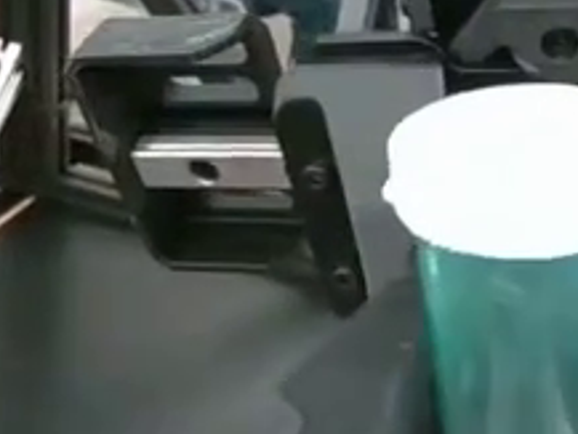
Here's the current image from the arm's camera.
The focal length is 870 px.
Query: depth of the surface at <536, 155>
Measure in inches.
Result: 3.4 in
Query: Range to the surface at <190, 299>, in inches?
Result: 20.8 in
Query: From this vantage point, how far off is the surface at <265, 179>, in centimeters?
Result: 17.4 cm
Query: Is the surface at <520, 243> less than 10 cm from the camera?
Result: yes
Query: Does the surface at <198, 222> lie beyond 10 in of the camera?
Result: no
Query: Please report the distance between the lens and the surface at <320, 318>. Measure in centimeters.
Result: 52.2 cm
